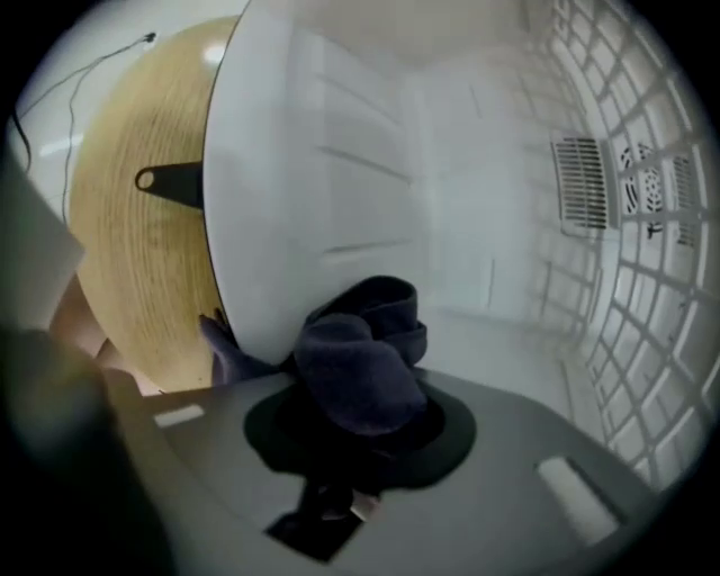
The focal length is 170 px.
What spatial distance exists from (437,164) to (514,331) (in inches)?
7.61

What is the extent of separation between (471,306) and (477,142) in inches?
6.81

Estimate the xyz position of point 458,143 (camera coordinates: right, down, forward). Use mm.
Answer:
(103, -146, 135)

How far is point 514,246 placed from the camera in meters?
0.125

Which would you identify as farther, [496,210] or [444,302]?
[444,302]

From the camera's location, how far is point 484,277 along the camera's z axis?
15.1 cm

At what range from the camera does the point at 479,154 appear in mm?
125

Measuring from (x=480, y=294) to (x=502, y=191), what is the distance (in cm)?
10.4

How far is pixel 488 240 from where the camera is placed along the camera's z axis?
0.142 metres

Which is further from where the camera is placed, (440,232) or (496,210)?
(440,232)

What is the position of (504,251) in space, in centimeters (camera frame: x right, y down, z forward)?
(13.8, -2.9, 13.3)

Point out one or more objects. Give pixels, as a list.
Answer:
- bunched dark blue cloth [361,353]

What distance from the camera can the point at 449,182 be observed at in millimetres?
154

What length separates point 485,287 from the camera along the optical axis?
0.151 meters

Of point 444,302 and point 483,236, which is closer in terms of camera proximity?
point 483,236

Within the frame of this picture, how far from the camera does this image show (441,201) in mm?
165

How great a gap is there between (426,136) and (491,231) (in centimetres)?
12.9

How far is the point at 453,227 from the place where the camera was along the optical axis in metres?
0.162
